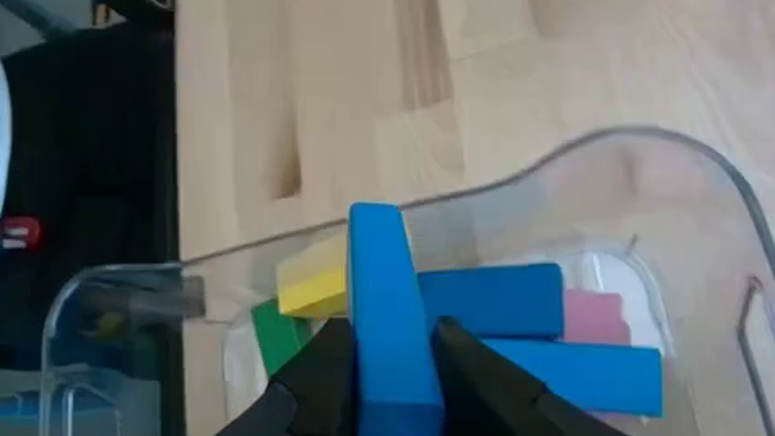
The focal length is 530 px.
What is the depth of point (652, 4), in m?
0.24
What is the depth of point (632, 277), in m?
0.23
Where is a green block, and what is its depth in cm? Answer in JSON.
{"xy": [283, 332], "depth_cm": 27.3}
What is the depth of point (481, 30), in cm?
27.7
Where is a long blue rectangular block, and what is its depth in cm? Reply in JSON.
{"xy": [402, 399], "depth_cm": 8.2}
